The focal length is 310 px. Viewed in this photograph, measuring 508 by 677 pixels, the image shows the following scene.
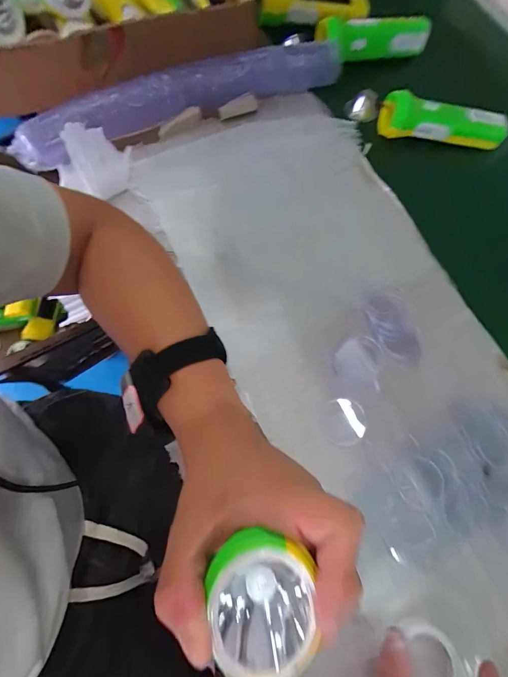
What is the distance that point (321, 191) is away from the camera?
383mm

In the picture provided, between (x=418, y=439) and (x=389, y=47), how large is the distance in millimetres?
514

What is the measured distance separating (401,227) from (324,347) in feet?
0.56

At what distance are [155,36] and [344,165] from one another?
0.28 m

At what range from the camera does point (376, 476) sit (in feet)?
0.95

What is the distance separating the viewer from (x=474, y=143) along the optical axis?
1.261 ft

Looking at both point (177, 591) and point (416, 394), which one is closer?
point (177, 591)

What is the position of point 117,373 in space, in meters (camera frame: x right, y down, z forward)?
(-0.448, 0.112, 1.058)

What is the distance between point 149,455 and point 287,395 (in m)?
0.21

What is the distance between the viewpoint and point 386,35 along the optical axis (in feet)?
1.27

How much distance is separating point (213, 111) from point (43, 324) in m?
0.52

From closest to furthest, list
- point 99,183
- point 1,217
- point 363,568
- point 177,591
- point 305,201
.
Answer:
point 177,591, point 1,217, point 363,568, point 99,183, point 305,201

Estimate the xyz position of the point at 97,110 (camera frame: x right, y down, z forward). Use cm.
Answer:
(-16.6, -24.6, 33.0)

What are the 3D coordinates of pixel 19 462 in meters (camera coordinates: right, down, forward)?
(-0.178, 0.094, 0.252)

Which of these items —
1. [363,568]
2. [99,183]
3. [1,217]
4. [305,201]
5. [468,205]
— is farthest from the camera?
[468,205]

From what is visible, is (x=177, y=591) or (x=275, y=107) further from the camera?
(x=275, y=107)

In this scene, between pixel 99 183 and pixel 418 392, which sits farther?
pixel 99 183

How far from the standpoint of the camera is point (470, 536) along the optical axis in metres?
0.28

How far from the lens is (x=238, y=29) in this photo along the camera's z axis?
39.7cm

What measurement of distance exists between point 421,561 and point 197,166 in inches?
18.64

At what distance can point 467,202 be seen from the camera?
485 millimetres

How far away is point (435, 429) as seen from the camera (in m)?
0.29

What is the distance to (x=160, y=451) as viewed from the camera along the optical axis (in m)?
0.41
